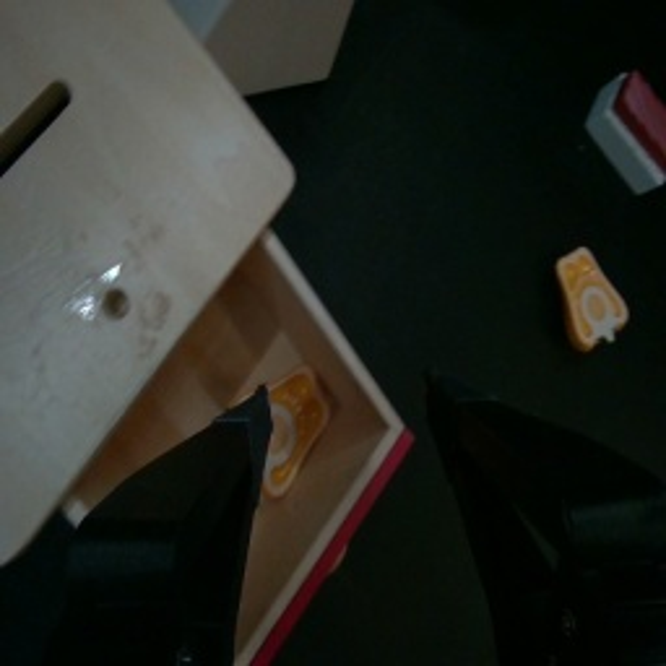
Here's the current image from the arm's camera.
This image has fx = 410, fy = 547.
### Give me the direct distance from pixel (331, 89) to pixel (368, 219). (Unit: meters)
0.073 m

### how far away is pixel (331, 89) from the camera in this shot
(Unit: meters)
0.283 m

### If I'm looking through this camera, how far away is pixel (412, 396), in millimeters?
278 mm

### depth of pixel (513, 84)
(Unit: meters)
0.321 m

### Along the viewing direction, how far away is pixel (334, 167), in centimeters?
27.8 cm

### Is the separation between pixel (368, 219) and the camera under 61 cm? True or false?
true

